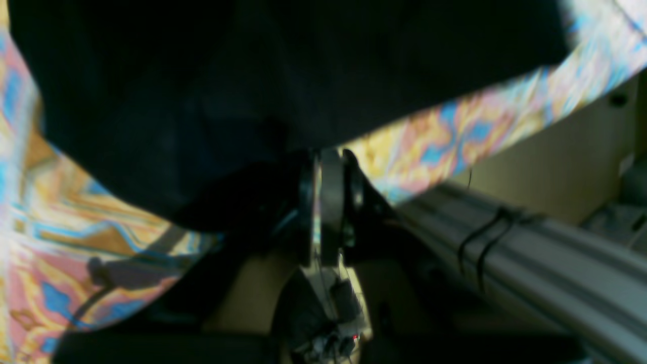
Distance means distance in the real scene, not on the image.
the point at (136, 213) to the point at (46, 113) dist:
5.7 cm
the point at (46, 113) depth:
11.7 cm
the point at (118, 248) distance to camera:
14.2 cm
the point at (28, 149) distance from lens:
11.9 cm
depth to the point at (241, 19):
13.1 cm
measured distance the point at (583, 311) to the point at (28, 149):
27.1 cm
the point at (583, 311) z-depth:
13.4 cm
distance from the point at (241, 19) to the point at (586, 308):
22.1 cm
